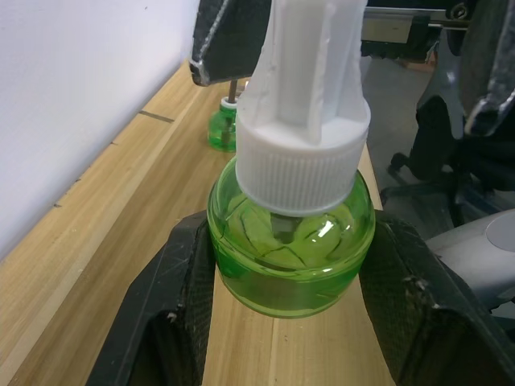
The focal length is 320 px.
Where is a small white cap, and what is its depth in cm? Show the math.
Position in the image: (302, 118)
Edges: (238, 108), (368, 108)
Apparent span = 368 - 238 = 130 px
True span ≈ 2.4 cm
Depth = focal length × true span / apparent span = 320 × 2.4 / 130 = 5.9 cm
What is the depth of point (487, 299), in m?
0.33
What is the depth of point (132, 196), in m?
0.29
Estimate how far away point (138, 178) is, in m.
0.31
